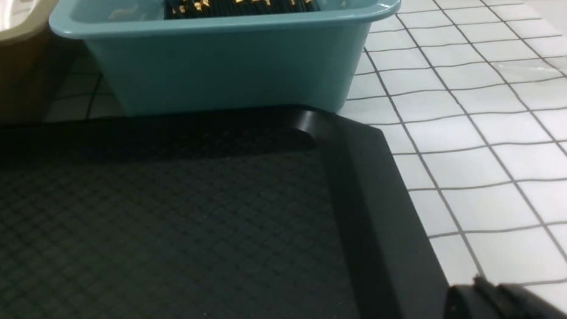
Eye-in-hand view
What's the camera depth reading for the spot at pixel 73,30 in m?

0.338

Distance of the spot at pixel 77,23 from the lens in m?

0.346

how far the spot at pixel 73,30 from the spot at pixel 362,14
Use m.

0.177

